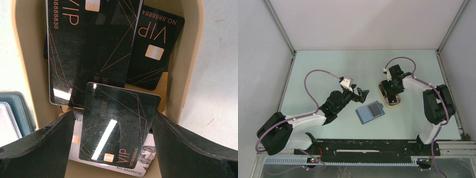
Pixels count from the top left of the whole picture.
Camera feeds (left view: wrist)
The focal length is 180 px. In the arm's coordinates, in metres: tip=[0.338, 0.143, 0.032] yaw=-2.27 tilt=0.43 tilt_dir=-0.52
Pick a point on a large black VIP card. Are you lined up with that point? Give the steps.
Large black VIP card: at (91, 39)
Going straight down, the gripper lands at: (112, 115)
Gap right in the picture ≈ -0.012 m
Gap up in the picture ≈ 0.061 m
Picture right, in the arm's axes = (cos(yaw), sin(yaw)) = (cos(-2.27), sin(-2.27)) = (-0.644, -0.765)
Picture up, in the arm's axes = (-sin(yaw), cos(yaw)) = (0.765, -0.644)
Move = gap right × picture right + gap up × picture up = -0.012 × (-0.644, -0.765) + 0.061 × (0.765, -0.644) = (0.054, -0.030) m
New position = tip + move = (0.338, 0.143) + (0.054, -0.030) = (0.392, 0.113) m
Length of the move = √(0.054² + (-0.030)²) = 0.062 m
Lined up (within 0.02 m)? 0.062 ≥ 0.02, so no
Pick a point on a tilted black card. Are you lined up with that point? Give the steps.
Tilted black card: at (116, 133)
Going straight down, the gripper lands at: (112, 115)
Gap right in the picture ≈ 0.004 m
Gap up in the picture ≈ -0.012 m
Picture right, in the arm's axes = (cos(yaw), sin(yaw)) = (cos(-2.27), sin(-2.27)) = (-0.644, -0.765)
Picture up, in the arm's axes = (-sin(yaw), cos(yaw)) = (0.765, -0.644)
Move = gap right × picture right + gap up × picture up = 0.004 × (-0.644, -0.765) + (-0.012) × (0.765, -0.644) = (-0.012, 0.005) m
New position = tip + move = (0.338, 0.143) + (-0.012, 0.005) = (0.326, 0.148) m
Length of the move = √((-0.012)² + 0.005²) = 0.013 m
Lined up (within 0.02 m)? 0.013 < 0.02, so yes
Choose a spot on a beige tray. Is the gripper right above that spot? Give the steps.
Beige tray: at (24, 56)
Going straight down, the gripper lands at: (112, 115)
Gap right in the picture ≈ -0.051 m
Gap up in the picture ≈ 0.054 m
Picture right, in the arm's axes = (cos(yaw), sin(yaw)) = (cos(-2.27), sin(-2.27)) = (-0.644, -0.765)
Picture up, in the arm's axes = (-sin(yaw), cos(yaw)) = (0.765, -0.644)
Move = gap right × picture right + gap up × picture up = -0.051 × (-0.644, -0.765) + 0.054 × (0.765, -0.644) = (0.074, 0.004) m
New position = tip + move = (0.338, 0.143) + (0.074, 0.004) = (0.412, 0.147) m
Length of the move = √(0.074² + 0.004²) = 0.074 m
Lined up (within 0.02 m)? 0.074 ≥ 0.02, so no
